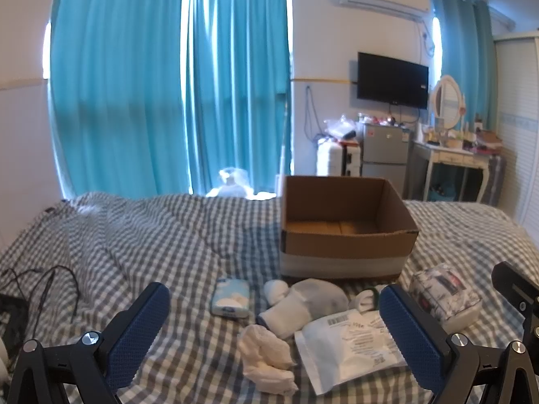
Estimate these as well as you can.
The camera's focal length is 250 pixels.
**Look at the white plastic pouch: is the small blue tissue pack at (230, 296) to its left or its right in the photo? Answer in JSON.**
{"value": "left"}

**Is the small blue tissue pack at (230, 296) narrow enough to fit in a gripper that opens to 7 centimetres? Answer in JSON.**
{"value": true}

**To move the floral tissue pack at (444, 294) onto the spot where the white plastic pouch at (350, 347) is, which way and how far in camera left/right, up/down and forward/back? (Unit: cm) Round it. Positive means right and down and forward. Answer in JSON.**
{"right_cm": -17, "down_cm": 3, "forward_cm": -6}

